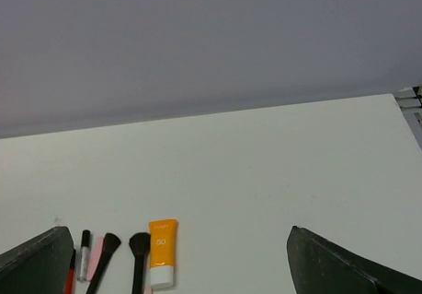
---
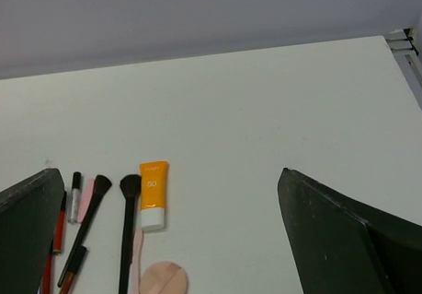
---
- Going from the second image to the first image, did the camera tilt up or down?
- Up.
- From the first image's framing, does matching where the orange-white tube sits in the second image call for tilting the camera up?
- No.
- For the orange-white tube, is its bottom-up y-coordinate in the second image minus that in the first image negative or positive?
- Positive.
